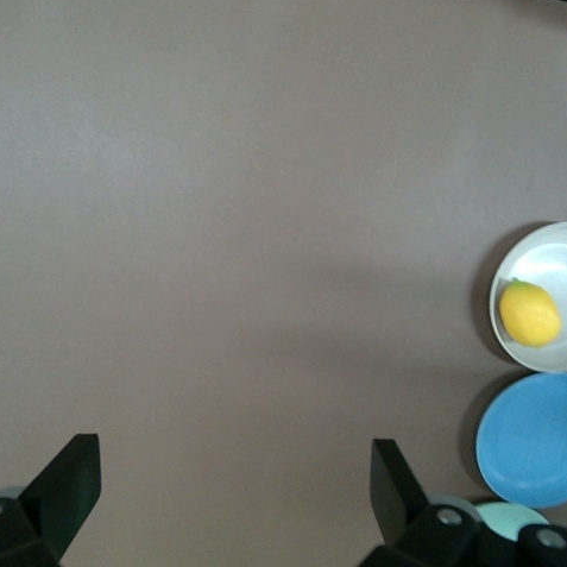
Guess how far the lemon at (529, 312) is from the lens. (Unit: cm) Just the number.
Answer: 56
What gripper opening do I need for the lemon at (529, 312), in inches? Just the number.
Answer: 3
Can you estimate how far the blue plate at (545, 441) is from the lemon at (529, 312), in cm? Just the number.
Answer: 21
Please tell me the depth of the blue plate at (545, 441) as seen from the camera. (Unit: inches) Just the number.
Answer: 25
